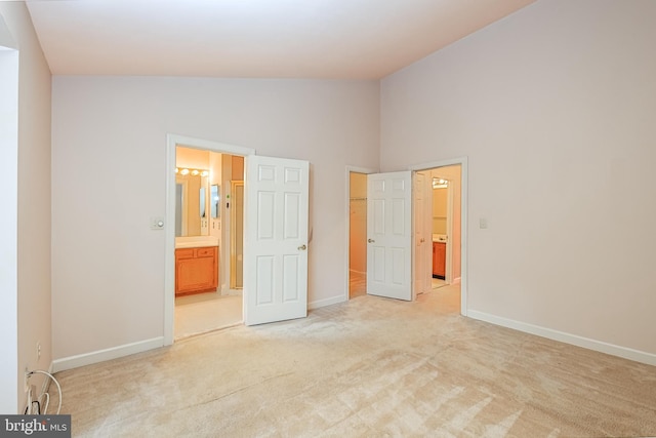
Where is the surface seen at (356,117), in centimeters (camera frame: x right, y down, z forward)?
(42, -152, 466)

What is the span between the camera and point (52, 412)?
1925 millimetres

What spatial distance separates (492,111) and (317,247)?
2.72m

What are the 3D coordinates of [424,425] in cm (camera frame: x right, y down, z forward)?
(57, 121, 183)

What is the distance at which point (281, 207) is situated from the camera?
11.9ft

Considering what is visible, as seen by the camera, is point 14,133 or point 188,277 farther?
point 188,277

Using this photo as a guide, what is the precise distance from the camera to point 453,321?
3684 millimetres

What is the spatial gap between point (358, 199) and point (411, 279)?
283 centimetres

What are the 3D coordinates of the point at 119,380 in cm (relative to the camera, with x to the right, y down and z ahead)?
(-156, 120, 233)

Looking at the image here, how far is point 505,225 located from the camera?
3568 millimetres

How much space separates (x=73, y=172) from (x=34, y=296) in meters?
1.06

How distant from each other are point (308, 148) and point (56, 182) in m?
2.57

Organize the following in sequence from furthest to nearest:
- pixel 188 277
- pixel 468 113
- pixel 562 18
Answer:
pixel 188 277, pixel 468 113, pixel 562 18

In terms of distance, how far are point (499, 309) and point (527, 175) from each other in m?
1.54

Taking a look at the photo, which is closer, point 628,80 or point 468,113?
point 628,80

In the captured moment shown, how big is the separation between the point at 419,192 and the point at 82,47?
4.13 meters

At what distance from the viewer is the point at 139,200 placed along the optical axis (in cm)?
279

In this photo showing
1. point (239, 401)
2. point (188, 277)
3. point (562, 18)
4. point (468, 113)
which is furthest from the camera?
point (188, 277)

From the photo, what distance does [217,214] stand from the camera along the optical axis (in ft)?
17.1

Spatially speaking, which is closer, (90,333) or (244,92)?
(90,333)

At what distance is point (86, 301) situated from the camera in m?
2.59

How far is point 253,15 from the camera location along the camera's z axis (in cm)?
211

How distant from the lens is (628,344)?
275 centimetres
